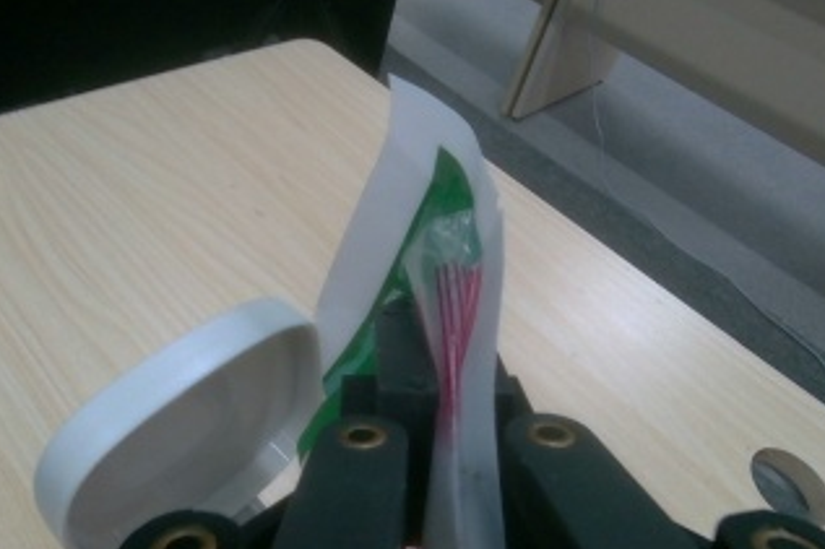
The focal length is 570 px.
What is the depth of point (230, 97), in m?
0.481
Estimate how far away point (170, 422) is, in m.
0.117
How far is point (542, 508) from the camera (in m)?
0.060
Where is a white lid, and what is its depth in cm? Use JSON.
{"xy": [180, 441], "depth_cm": 13.1}
